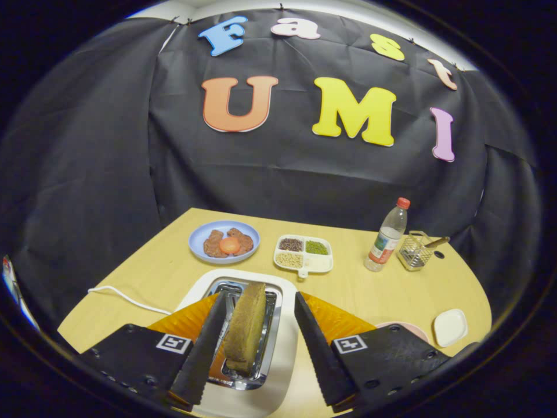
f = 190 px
what is distance of the blue plate at [198, 244] to the camera
Answer: 0.492 metres, roughly.
How far does the blue plate at [198, 244] sit from the pale wood counter at [355, 290]?
Answer: ~0.444 metres
Measure how much further back the pale wood counter at [355, 290] is relative to the white toaster at [285, 331].
Answer: 0.248 metres.
